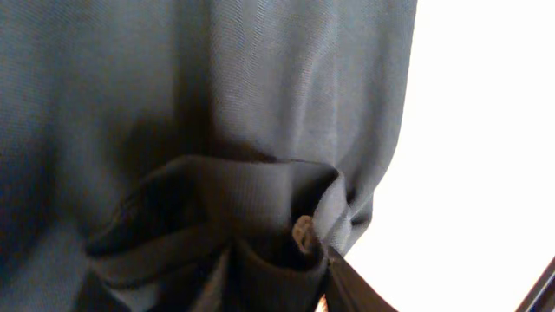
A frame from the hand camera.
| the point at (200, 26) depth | 88 millimeters |
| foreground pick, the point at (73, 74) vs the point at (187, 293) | The point at (187, 293) |
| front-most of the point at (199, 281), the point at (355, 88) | The point at (199, 281) |
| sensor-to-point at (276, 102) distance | 98 millimeters |
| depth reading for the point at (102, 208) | 97 millimeters |
